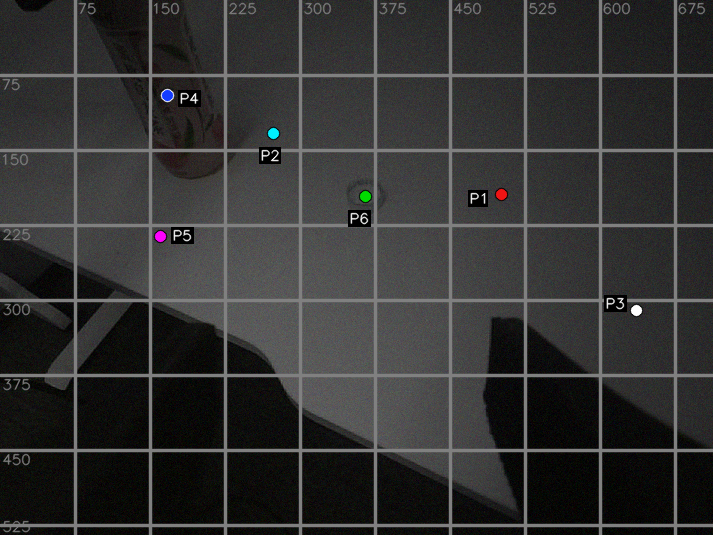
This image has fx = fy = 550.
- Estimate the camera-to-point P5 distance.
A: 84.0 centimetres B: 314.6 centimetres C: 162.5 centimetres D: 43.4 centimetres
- D
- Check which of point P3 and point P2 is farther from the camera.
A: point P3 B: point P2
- B
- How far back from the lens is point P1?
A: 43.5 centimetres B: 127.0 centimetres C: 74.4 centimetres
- A
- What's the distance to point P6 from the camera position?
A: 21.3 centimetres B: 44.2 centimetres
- B
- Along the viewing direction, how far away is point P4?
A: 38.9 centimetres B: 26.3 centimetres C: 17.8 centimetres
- A
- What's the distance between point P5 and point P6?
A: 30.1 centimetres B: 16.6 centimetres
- B
